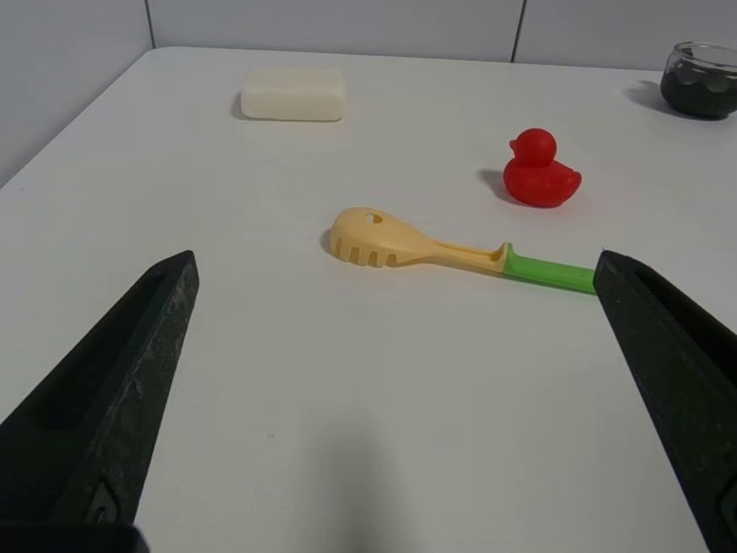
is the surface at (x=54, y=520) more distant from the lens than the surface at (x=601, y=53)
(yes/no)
No.
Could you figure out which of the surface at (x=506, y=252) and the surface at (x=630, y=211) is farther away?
The surface at (x=630, y=211).
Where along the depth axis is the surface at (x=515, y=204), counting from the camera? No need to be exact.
Roughly 38 centimetres.
